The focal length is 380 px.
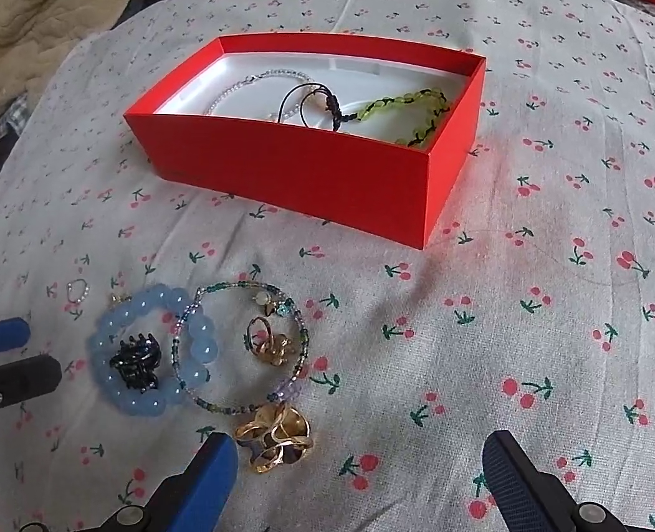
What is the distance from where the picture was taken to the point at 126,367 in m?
0.15

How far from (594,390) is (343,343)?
99mm

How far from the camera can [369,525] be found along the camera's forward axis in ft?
0.33

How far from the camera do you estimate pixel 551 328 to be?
0.13m

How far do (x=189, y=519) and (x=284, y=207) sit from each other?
153mm

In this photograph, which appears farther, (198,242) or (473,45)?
(473,45)

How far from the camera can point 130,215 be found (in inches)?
8.53

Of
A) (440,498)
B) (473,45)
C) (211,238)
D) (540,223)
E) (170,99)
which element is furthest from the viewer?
(473,45)

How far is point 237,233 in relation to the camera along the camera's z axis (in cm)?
19.0

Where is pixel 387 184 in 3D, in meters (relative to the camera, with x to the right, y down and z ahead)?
(0.022, -0.032, 0.146)

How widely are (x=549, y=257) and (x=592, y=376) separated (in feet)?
0.19

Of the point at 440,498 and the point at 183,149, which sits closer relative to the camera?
the point at 440,498

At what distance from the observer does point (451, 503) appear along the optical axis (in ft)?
0.34

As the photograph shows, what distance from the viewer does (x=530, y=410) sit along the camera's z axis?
113mm

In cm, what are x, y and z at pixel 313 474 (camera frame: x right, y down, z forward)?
(-0.6, 7.1, 11.8)

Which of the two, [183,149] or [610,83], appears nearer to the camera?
[183,149]

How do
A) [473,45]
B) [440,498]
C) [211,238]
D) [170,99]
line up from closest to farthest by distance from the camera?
[440,498], [211,238], [170,99], [473,45]

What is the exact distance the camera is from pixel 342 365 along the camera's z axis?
140 millimetres

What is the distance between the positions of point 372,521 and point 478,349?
0.237 feet

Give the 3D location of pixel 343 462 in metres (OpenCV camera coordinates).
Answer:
(0.005, 0.067, 0.119)

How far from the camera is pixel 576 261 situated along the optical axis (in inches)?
5.70

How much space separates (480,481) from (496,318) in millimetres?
61

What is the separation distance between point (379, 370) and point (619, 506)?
106mm
